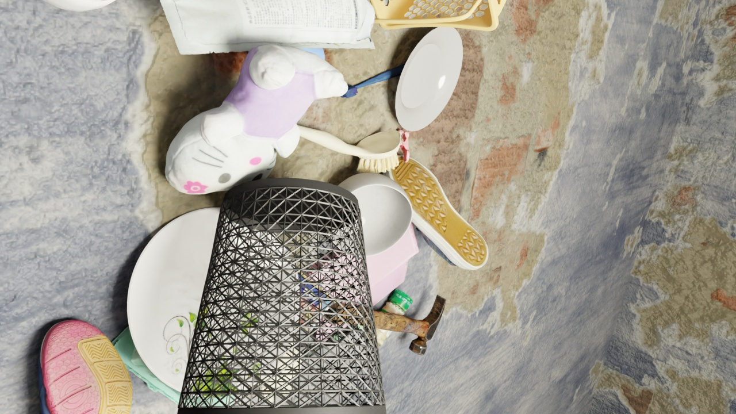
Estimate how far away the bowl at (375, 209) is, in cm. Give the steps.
Edges: (361, 172), (390, 247)
Actual size across the line of sight ≈ 12.3 cm
Size in the image = √((390 - 361)² + (247 - 172)²) = 80 px
Focal length ≈ 530 px
Distance from the camera = focal length · actual size / size in the image = 530 · 12.3 / 80 = 81.5 cm
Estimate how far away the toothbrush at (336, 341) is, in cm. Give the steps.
Edges: (305, 330), (365, 334)
Actual size across the line of sight ≈ 10.1 cm
Size in the image = √((365 - 305)² + (334 - 330)²) = 60 px
Distance from the camera = focal length · actual size / size in the image = 530 · 10.1 / 60 = 89.2 cm
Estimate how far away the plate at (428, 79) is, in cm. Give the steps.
Edges: (453, 28), (402, 128)
Actual size across the line of sight ≈ 18.1 cm
Size in the image = √((453 - 402)² + (128 - 28)²) = 112 px
Distance from the camera = focal length · actual size / size in the image = 530 · 18.1 / 112 = 85.7 cm
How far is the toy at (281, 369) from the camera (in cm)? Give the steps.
Edges: (281, 343), (280, 406)
Actual size across the line of sight ≈ 9.6 cm
Size in the image = √((281 - 280)² + (406 - 343)²) = 63 px
Distance from the camera = focal length · actual size / size in the image = 530 · 9.6 / 63 = 80.8 cm
